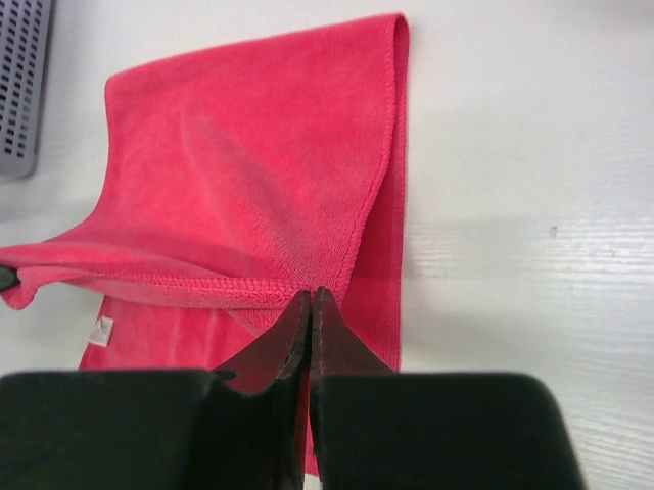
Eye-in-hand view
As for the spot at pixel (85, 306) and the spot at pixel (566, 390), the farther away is the spot at pixel (85, 306).
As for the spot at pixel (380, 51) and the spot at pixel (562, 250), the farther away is the spot at pixel (380, 51).
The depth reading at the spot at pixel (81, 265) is 0.279m.
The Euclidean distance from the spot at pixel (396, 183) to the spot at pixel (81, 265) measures 0.223m.
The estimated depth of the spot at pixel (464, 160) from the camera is 0.246m.
